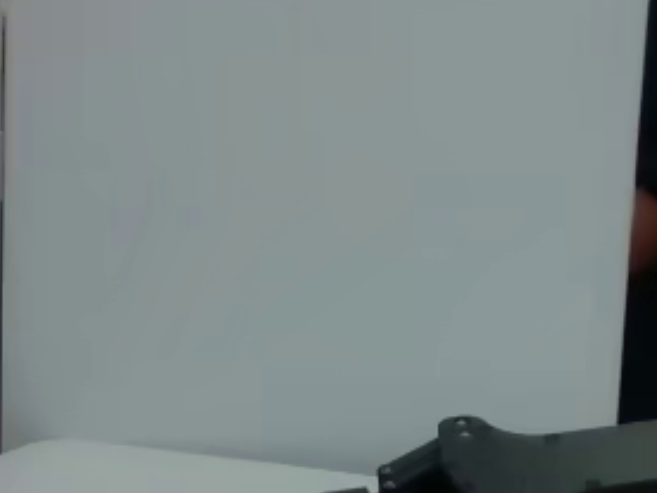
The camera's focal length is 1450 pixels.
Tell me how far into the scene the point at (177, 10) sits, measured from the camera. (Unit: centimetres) Roughly 93.6 centimetres
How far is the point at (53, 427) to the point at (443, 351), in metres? Roughly 0.275 metres
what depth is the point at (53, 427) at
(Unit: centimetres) Roughly 98.4 centimetres
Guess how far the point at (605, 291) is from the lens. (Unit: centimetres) Roughly 90.3 centimetres
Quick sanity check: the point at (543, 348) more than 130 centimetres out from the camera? No
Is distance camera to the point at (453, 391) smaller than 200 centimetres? Yes
